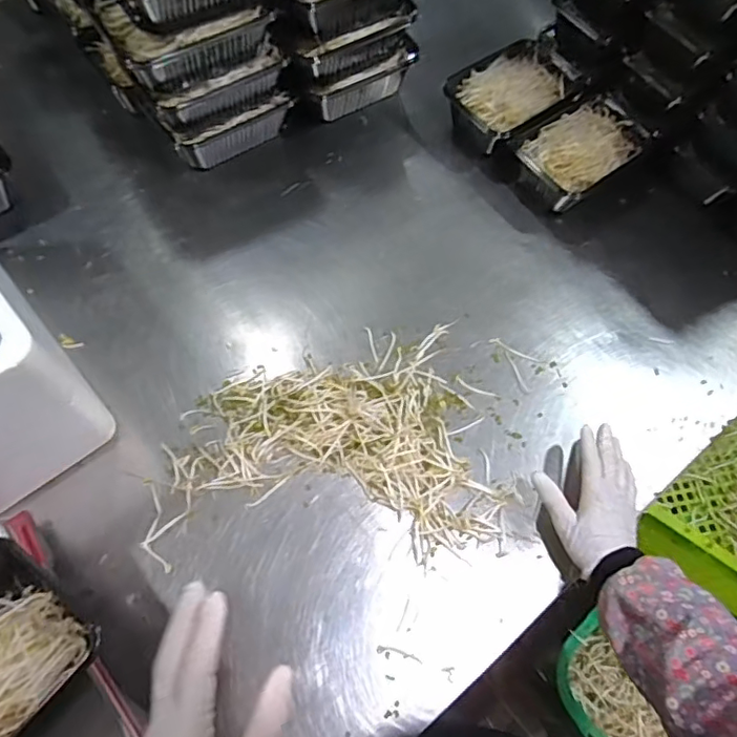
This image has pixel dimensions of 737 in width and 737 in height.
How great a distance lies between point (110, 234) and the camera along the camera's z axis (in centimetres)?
74.4

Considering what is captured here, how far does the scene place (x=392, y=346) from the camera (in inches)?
27.60

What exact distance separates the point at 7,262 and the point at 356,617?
1.885ft

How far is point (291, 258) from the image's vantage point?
75.5cm

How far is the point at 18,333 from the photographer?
1.523ft

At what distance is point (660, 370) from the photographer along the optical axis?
0.71 m

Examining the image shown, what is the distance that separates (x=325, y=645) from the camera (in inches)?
21.91

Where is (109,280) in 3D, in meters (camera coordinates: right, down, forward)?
(-0.308, -0.103, 0.716)

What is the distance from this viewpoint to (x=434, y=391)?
2.227ft

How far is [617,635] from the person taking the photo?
504 millimetres

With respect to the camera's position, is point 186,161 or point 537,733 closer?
point 186,161

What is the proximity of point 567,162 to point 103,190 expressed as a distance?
1.975 ft

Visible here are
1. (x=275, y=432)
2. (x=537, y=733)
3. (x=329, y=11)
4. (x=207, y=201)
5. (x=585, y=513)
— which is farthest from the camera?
(x=537, y=733)

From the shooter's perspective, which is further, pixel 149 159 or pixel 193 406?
pixel 149 159

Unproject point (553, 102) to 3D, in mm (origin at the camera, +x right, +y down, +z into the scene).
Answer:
(262, -372, 827)

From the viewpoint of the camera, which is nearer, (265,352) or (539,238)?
(265,352)

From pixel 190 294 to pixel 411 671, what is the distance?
1.596 feet

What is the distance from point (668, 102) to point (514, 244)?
27.3cm

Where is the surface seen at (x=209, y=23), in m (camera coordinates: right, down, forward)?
(-0.165, -0.358, 0.631)

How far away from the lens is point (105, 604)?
1.917ft

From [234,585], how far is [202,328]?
0.970ft

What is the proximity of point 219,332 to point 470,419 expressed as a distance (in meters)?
0.31

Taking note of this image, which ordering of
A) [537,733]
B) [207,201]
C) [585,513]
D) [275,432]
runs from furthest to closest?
[537,733]
[207,201]
[275,432]
[585,513]
